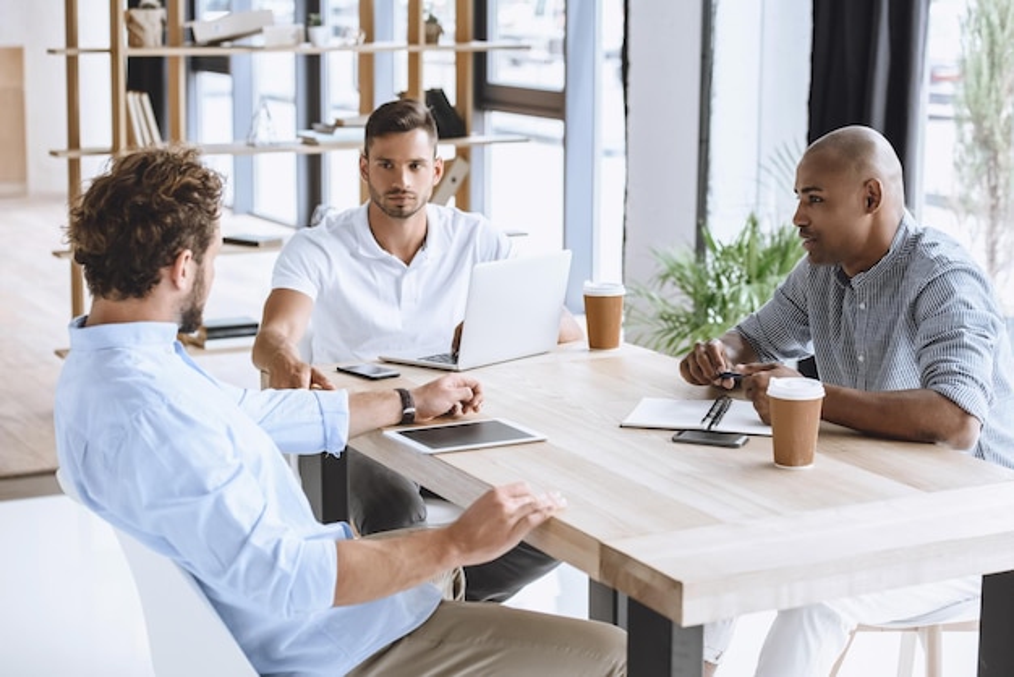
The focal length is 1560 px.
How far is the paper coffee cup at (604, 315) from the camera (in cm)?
312.5
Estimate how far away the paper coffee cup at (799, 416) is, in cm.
226.4
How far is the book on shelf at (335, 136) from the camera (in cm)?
607.0
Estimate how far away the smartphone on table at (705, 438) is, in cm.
242.8
